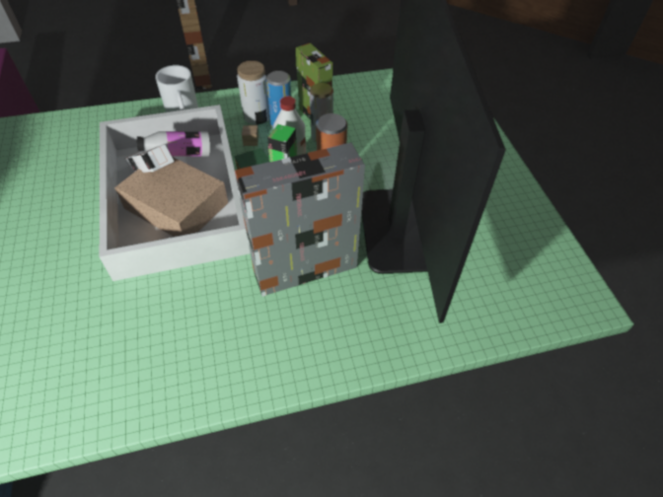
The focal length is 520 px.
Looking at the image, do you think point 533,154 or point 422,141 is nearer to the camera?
point 422,141

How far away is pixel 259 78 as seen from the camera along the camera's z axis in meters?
1.169

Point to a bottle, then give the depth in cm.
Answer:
(177,142), 106.5 cm

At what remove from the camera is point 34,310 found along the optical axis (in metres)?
0.944

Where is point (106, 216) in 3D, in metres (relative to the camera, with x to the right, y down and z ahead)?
(-0.420, -0.060, 0.982)

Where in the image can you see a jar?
(254,93)

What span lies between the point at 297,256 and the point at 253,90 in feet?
1.561

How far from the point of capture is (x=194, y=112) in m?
1.177

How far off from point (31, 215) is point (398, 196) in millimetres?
748

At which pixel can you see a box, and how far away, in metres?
(174, 197), 1.026 metres

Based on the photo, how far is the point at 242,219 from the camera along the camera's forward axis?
0.981 m

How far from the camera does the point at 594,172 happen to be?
2147 millimetres

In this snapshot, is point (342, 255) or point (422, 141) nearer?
point (422, 141)

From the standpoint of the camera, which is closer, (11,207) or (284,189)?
(284,189)

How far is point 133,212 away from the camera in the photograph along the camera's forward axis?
3.526 ft

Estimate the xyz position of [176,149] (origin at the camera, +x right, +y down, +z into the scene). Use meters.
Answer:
(-0.317, -0.202, 1.069)

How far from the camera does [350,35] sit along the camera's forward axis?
9.072 ft

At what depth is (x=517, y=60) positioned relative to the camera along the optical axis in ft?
8.683

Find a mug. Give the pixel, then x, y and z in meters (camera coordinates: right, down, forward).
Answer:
(177, 92), at (-0.353, -0.358, 1.201)

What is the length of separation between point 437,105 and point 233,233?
1.438ft

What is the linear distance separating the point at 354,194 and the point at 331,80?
44.7cm
